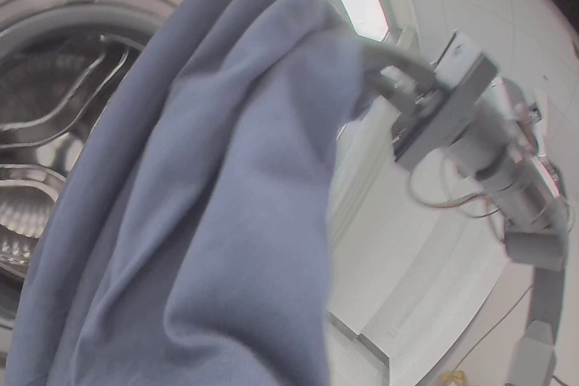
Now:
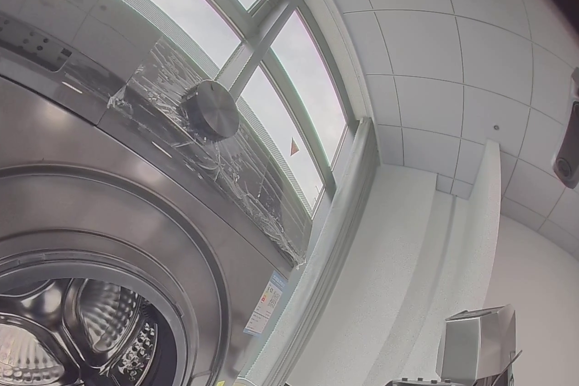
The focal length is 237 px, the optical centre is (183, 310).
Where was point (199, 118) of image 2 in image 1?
out of view
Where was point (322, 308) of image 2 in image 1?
[350, 216]
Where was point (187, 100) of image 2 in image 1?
out of view
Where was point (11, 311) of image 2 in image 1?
[21, 170]
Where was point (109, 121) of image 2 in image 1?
out of view
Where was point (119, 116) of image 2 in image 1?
out of view
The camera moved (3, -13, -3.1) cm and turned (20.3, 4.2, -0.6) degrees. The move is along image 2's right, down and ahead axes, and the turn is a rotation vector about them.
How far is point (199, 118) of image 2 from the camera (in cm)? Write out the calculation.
Match in image 1: out of view, so can't triangulate
Depth by eye: about 17.3 cm
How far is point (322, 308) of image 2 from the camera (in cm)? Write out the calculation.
Match in image 1: (350, 216)
Lens distortion: too large to triangulate
Depth by eye: about 215.8 cm
